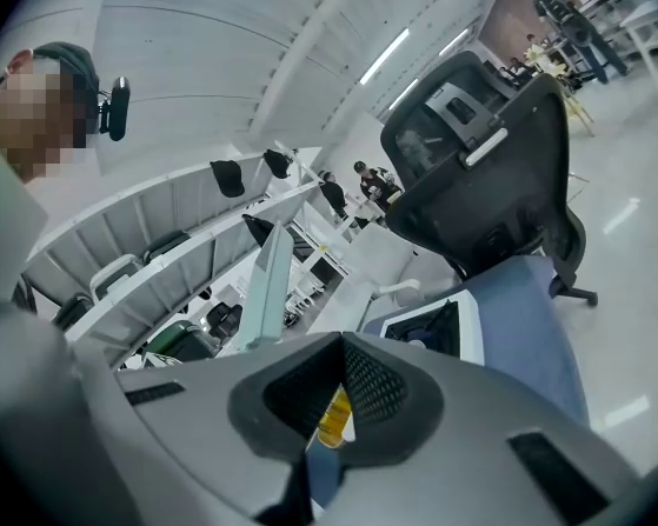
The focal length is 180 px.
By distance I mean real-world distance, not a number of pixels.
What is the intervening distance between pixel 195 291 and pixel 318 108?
3.45 m

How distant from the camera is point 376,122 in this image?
358.5 centimetres

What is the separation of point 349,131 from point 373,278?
4420mm

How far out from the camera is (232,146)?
5.837 feet

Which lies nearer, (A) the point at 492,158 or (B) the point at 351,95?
(A) the point at 492,158

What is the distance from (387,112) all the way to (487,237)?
17.538ft

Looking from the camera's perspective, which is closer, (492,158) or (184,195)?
(492,158)

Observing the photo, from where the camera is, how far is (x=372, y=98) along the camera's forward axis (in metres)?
3.25

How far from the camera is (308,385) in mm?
78

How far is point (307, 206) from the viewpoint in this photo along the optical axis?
5.763 feet

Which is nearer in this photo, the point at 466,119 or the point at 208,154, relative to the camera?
the point at 466,119

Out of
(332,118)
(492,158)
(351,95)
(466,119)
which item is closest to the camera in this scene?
(466,119)

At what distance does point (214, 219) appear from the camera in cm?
138.3

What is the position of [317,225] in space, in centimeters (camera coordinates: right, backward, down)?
(-12.8, -186.0, -40.0)

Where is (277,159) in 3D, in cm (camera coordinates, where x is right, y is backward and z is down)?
(-38.2, -113.0, -73.1)

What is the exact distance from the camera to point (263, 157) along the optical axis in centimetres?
120.3

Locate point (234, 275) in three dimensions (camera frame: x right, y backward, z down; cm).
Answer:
(-265.6, -477.0, 39.1)

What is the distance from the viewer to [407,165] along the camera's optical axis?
34.6 cm

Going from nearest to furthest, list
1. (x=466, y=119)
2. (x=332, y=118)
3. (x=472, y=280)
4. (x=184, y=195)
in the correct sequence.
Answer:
(x=466, y=119) < (x=472, y=280) < (x=184, y=195) < (x=332, y=118)

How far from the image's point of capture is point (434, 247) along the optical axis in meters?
0.44

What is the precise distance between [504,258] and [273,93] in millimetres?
2665

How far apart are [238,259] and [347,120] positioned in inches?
163.39

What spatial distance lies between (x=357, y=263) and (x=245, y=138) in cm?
237.9
